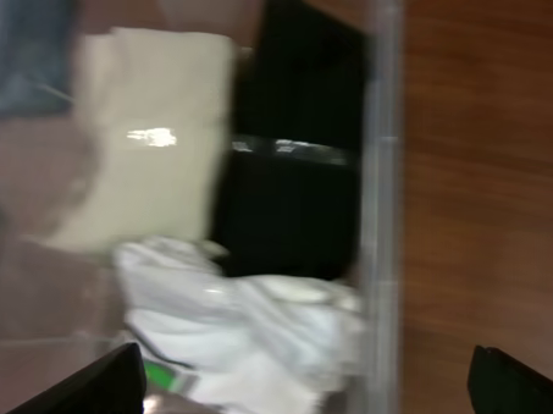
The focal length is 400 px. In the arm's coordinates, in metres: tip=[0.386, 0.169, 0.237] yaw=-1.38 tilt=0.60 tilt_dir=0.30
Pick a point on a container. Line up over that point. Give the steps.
Container: pixel (25, 304)
Spot straight below the gripper: (336, 314)
Offset right in the picture: about -0.297 m
Offset up in the picture: about -0.002 m
Picture right, in the arm's axes = (cos(yaw), sin(yaw)) = (cos(-1.38), sin(-1.38)) = (0.190, -0.982)
Picture up, in the arm's axes = (-sin(yaw), cos(yaw)) = (0.982, 0.190)
Move = offset right * picture right + offset up * picture up = -0.297 * (0.190, -0.982) + (-0.002) * (0.982, 0.190) = (-0.058, 0.291) m
Target = tip + move = (0.386, 0.169) + (-0.058, 0.291) = (0.328, 0.460) m
Distance to move = sqrt((-0.058)^2 + 0.291^2) = 0.297 m
Lined up already (within 0.02 m)? 0.297 >= 0.02, so no
